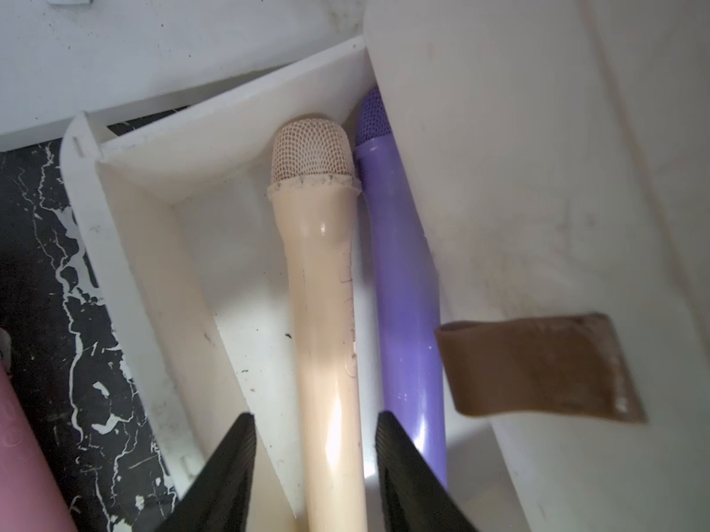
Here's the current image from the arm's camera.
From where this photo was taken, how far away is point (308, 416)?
0.153 metres
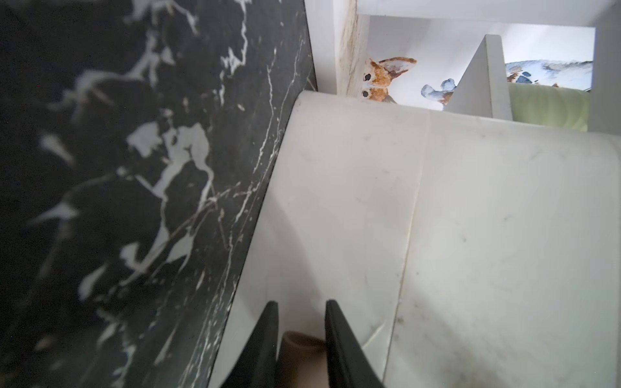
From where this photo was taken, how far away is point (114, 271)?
0.050 metres
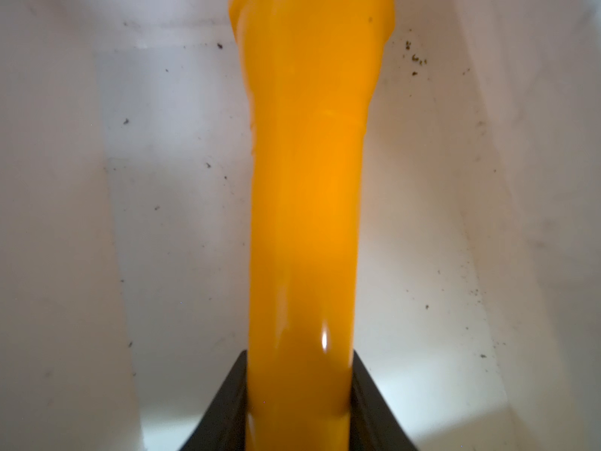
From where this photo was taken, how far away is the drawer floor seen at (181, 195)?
0.109 metres
